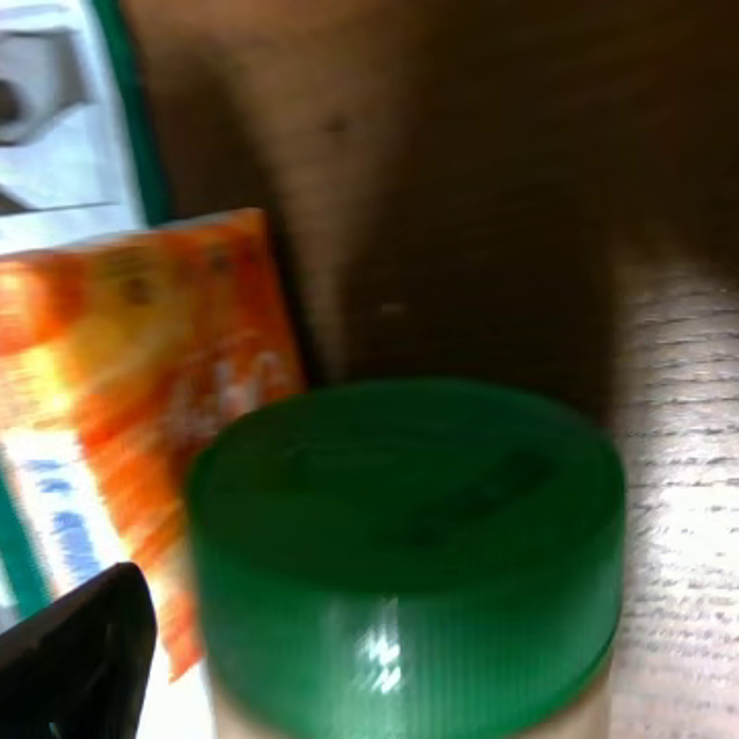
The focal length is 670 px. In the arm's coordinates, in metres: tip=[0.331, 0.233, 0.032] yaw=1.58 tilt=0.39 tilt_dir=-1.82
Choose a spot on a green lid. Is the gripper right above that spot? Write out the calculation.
Green lid: pixel (409, 503)
Spot straight below the gripper: (440, 611)
Offset right in the image ≈ -0.004 m
Offset up in the image ≈ 0.018 m
Image right, in the arm's axes = (cos(yaw), sin(yaw)) = (cos(1.58), sin(1.58)) = (-0.009, 1.000)
Image up, in the arm's axes = (-sin(yaw), cos(yaw)) = (-1.000, -0.009)
Move = offset right · image right + offset up · image up = -0.004 · (-0.009, 1.000) + 0.018 · (-1.000, -0.009) = (-0.018, -0.004) m
Goal = tip + move = (0.331, 0.233) + (-0.018, -0.004) = (0.313, 0.229) m
Length of the move = √((-0.018)² + (-0.004)²) = 0.018 m
Lined up (within 0.02 m)? 0.018 < 0.02, so yes
